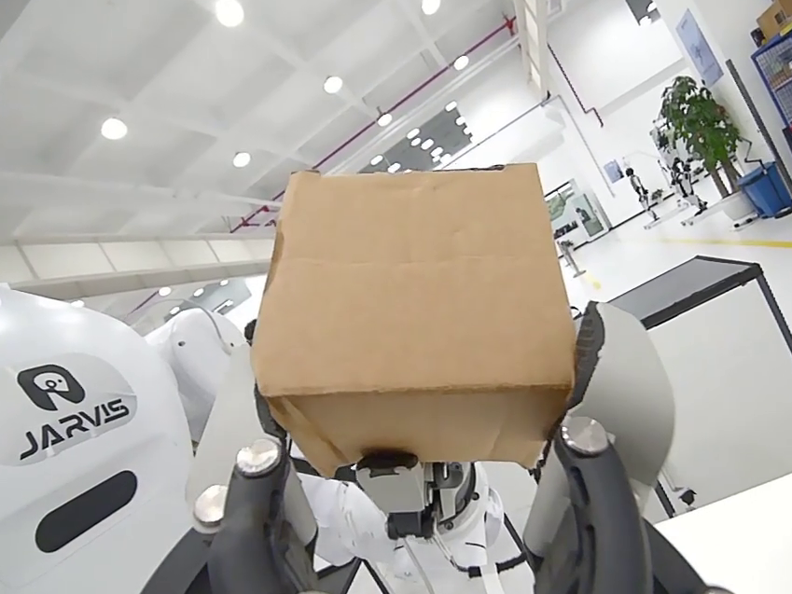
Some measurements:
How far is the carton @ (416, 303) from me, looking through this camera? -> The depth is 10.8 centimeters.
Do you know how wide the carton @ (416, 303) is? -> Best guess: 7.2 centimeters.
